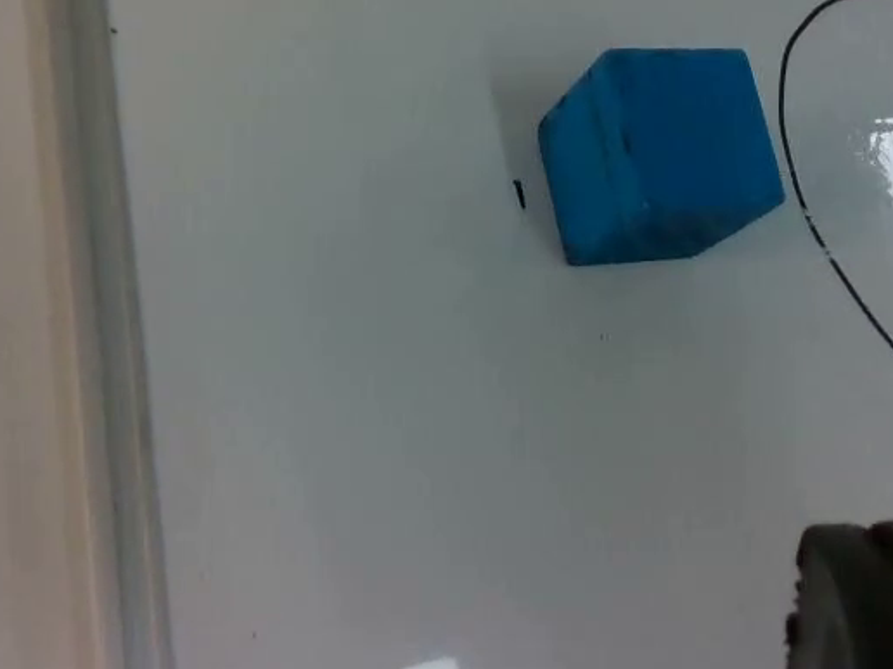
I'm curious how wide the blue cube located at [663, 152] is. Reply in plain English. Roughly 72mm.
What's the range from the camera to the blue cube located at [663, 152]? Reply in plain English. 317mm from the camera.
